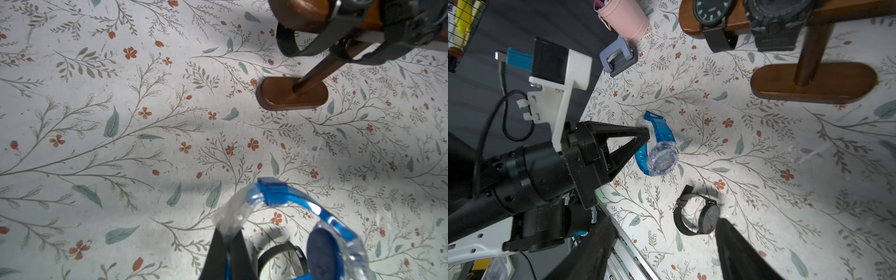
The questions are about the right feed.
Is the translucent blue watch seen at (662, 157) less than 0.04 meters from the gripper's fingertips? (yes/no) No.
